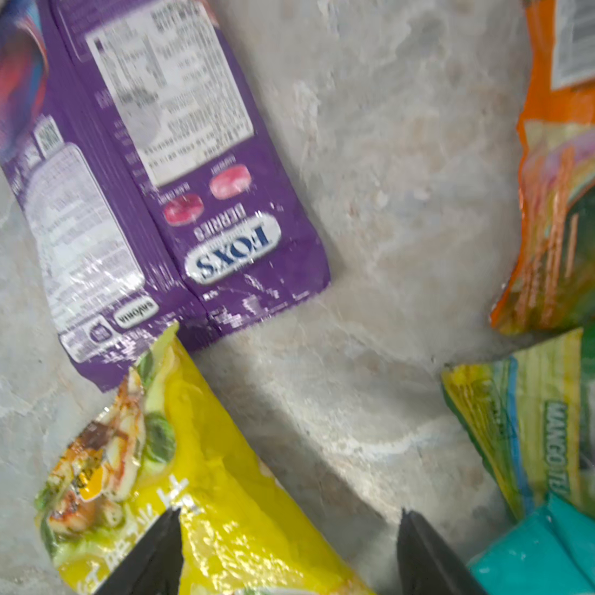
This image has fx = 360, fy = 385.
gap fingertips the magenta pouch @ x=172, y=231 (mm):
123
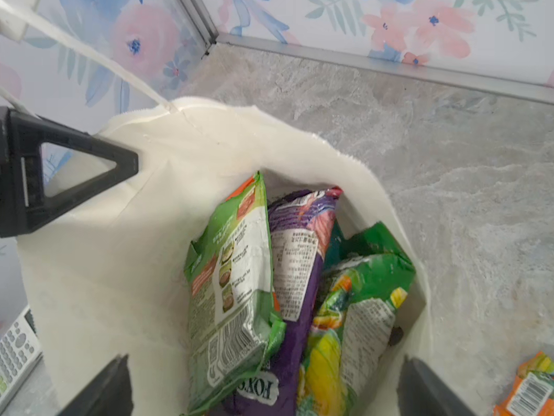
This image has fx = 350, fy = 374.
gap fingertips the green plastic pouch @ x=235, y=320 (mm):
131
